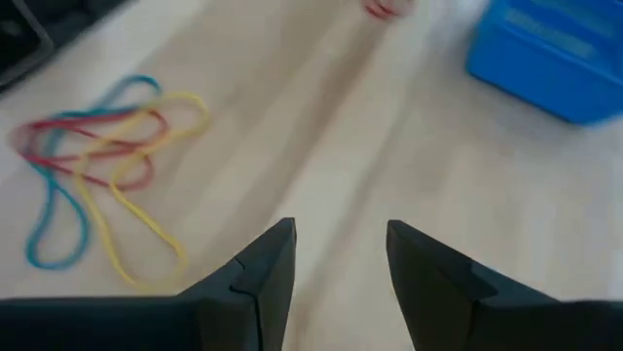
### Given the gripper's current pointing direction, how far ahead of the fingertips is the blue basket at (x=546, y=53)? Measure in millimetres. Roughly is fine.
About 161 mm, forward only.

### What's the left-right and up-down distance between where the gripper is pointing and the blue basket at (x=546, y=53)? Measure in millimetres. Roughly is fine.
Shift it 168 mm to the right and 60 mm up.

